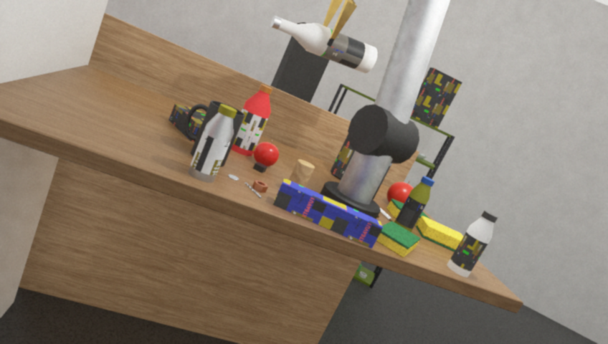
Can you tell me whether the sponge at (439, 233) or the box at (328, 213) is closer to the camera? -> The box.
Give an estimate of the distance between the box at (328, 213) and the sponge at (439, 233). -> 15 in.
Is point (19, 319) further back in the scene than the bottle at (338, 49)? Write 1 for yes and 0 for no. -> 1
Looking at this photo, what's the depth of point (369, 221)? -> 30 in.
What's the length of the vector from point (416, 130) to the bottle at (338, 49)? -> 13 in.
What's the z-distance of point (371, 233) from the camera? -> 30 in.
